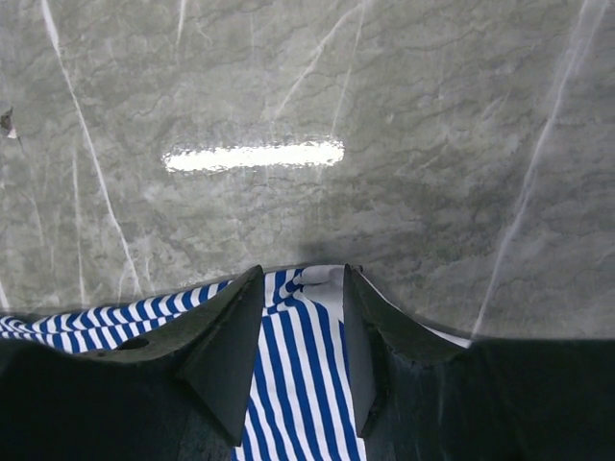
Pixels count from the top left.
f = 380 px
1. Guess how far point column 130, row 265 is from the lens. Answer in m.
0.193
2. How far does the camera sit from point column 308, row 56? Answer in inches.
5.8
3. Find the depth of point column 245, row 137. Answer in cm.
16.1
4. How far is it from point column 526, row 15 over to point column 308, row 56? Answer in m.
0.077
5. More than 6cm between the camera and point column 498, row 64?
yes
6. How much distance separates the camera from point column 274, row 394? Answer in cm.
18.6
